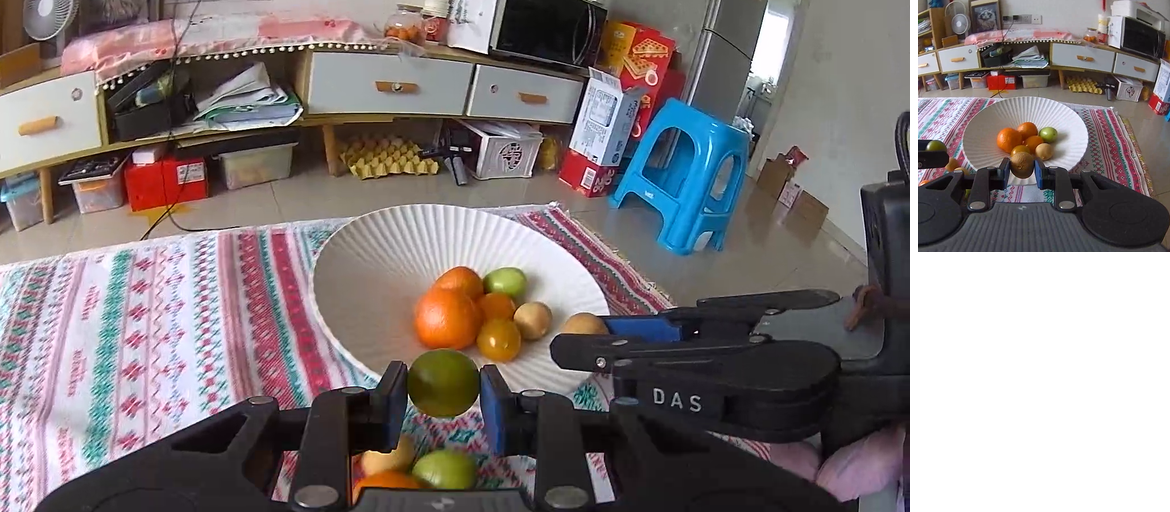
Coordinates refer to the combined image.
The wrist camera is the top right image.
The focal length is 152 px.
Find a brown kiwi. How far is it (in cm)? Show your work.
Pixel: (1022, 165)
Endpoints: (1022, 151), (1022, 178)
Span in the image = 178 - 151 = 27 px
Real span ≈ 2.5 cm
Depth = focal length × real span / span in the image = 152 × 2.5 / 27 = 14.1 cm
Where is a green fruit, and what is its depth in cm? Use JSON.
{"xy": [1047, 134], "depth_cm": 24.9}
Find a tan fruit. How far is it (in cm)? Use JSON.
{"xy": [1044, 151], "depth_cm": 21.7}
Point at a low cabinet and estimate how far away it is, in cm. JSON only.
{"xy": [1084, 59], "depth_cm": 94.1}
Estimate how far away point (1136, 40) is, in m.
0.72
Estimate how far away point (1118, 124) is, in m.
0.30
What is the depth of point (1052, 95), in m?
1.10
